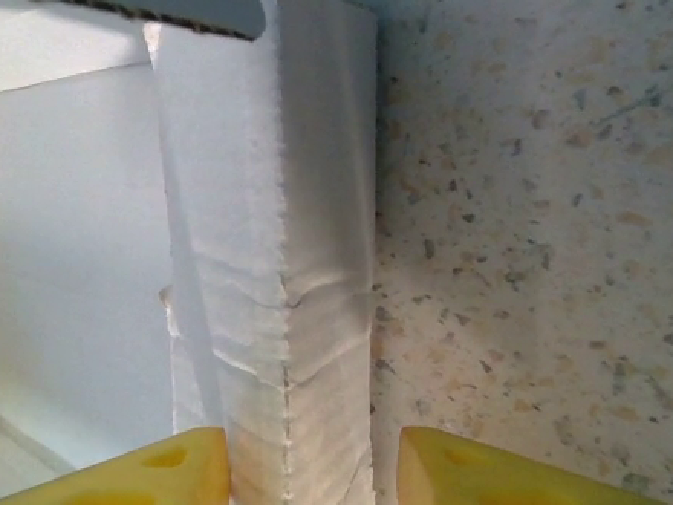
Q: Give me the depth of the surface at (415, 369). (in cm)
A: 10.6 cm from the camera.
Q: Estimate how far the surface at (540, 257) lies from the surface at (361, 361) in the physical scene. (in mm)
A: ~33 mm
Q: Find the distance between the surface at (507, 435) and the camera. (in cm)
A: Approximately 9.7 cm.
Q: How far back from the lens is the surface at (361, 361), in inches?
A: Its depth is about 4.0 in.
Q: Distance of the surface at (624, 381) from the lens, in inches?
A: It's about 3.3 in away.
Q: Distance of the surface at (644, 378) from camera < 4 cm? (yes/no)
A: no
